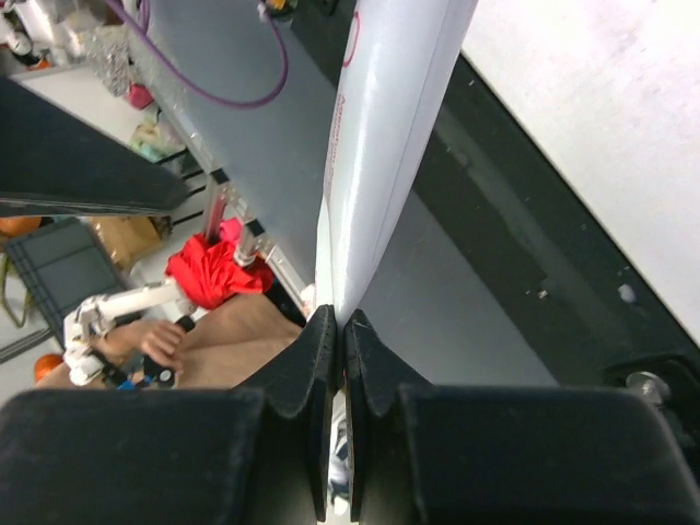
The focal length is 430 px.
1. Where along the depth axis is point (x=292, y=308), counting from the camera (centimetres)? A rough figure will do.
Approximately 95 cm.
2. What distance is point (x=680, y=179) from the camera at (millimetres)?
It's about 263 mm away.
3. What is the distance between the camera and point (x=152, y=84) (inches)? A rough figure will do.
It's 34 in away.
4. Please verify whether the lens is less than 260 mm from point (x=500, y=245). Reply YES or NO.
NO.
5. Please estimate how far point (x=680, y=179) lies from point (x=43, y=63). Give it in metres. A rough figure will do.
approx 3.07 m
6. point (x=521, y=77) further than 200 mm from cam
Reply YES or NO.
YES.
